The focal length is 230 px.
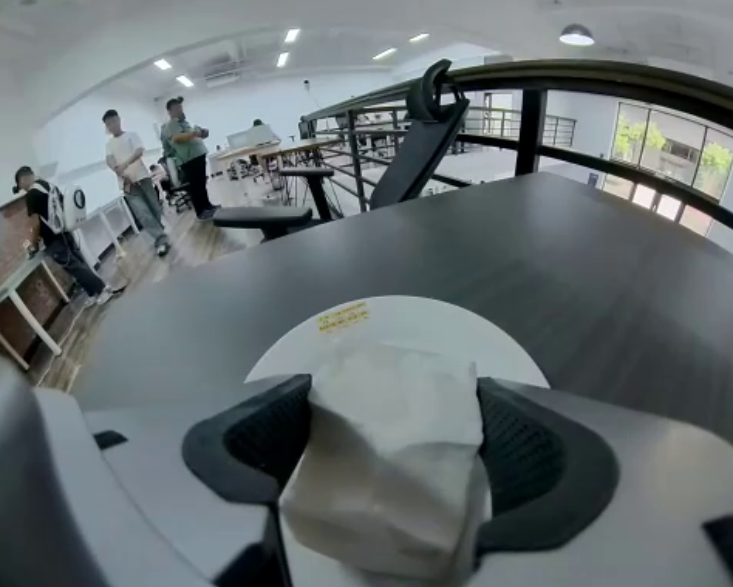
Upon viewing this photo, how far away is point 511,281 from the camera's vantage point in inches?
6.70

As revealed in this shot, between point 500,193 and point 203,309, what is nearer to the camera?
point 203,309

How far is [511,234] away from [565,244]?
6.2cm

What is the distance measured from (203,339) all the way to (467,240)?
0.258 meters

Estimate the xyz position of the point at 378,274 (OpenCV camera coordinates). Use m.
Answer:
(0.010, -0.017, 0.201)

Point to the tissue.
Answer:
(384, 482)

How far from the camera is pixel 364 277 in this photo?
20.0 cm

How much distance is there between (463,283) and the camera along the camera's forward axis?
7.00 inches

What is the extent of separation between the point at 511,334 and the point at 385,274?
11.0cm

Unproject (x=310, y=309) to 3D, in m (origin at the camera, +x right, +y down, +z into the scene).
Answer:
(-0.044, 0.013, 0.181)

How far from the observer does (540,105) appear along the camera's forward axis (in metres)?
0.403

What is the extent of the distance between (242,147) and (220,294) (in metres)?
3.610

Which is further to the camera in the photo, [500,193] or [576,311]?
[500,193]

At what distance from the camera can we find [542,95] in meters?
0.382

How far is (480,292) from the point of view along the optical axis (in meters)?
0.167

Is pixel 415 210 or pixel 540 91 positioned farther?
pixel 540 91

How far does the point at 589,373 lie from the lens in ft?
0.336

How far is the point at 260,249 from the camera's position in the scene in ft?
0.855
